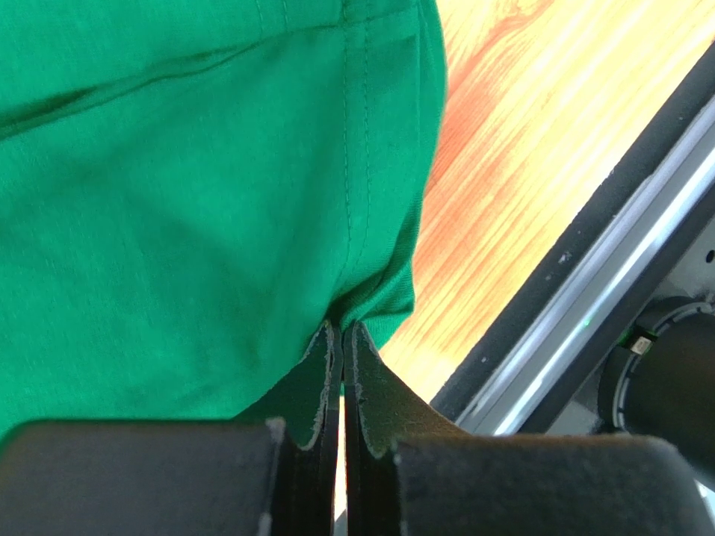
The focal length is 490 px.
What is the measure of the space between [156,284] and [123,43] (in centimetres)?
5.9

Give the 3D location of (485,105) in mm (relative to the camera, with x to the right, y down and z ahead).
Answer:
(41, -52, 156)

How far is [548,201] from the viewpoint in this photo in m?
0.179

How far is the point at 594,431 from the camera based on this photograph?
0.215 m

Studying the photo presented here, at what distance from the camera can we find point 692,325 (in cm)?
19.5

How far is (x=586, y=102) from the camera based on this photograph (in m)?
0.172

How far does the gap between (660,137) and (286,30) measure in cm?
17.2

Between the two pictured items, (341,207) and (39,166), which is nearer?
(39,166)

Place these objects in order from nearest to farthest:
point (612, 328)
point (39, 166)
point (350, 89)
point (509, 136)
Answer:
1. point (39, 166)
2. point (350, 89)
3. point (509, 136)
4. point (612, 328)

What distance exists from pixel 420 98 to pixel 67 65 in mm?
90

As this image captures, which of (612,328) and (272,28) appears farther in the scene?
(612,328)

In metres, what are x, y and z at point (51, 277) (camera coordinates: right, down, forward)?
(-0.076, 0.002, 0.118)

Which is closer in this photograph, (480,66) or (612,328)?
(480,66)

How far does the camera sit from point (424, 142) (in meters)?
0.146

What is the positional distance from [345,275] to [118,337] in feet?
0.214

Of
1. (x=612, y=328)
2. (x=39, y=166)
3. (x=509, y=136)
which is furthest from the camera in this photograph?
(x=612, y=328)

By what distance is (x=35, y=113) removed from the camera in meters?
0.108

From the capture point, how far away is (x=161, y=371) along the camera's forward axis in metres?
0.136

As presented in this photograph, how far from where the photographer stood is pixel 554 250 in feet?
0.689

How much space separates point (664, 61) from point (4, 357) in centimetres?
23.5

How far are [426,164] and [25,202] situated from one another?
10.6 cm

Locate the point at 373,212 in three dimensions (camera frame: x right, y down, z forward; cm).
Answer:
(0.5, -1.6, 14.3)

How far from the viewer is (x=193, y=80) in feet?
0.392
